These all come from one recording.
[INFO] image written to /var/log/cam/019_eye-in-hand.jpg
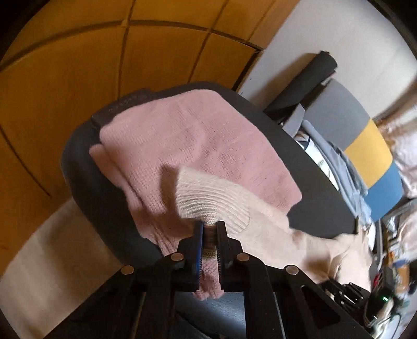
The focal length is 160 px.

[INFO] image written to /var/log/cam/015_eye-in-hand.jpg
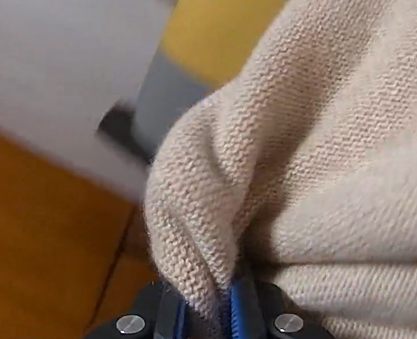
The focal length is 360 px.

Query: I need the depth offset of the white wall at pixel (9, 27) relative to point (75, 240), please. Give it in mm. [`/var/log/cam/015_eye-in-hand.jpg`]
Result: -228
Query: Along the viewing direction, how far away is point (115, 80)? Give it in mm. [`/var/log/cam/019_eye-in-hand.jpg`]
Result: 358
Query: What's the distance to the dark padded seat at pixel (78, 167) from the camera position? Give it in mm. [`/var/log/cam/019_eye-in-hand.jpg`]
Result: 190
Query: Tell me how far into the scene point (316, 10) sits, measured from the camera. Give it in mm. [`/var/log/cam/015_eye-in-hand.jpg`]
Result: 100
